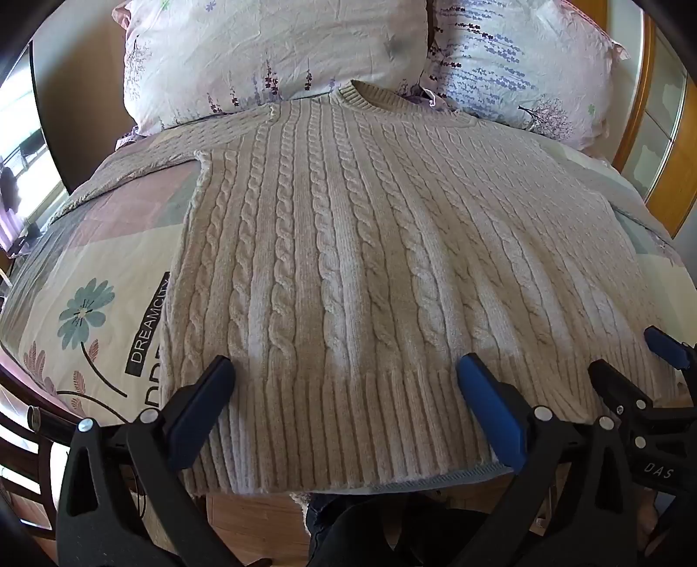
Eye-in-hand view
Give a pixel on the collar, and its distance along the optical axis in mm. Format: JSON
Answer:
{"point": [370, 94], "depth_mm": 323}
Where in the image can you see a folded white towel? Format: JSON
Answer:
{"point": null}
Estimate the camera's range to the spot at pixel column 159, row 291. In mm, please. Format: JSON
Answer:
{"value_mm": 132}
